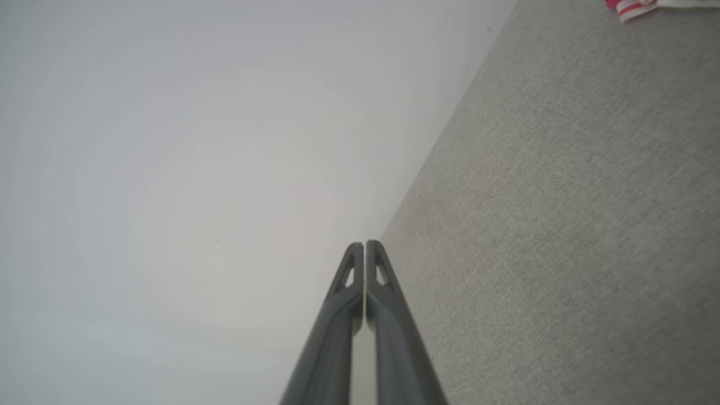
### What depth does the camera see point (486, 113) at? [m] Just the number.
0.289

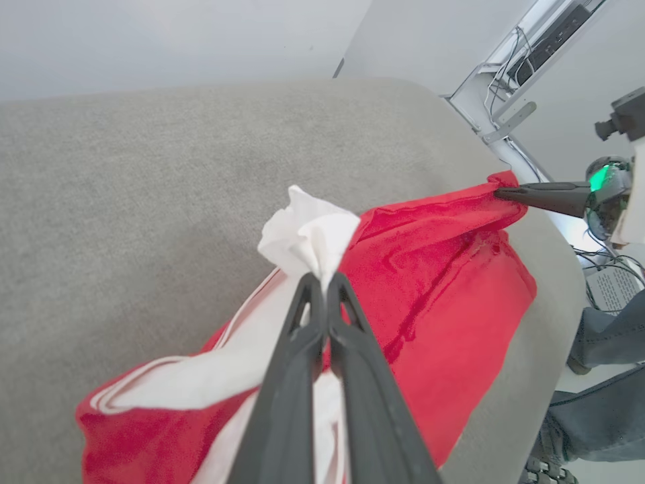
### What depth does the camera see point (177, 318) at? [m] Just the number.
0.220

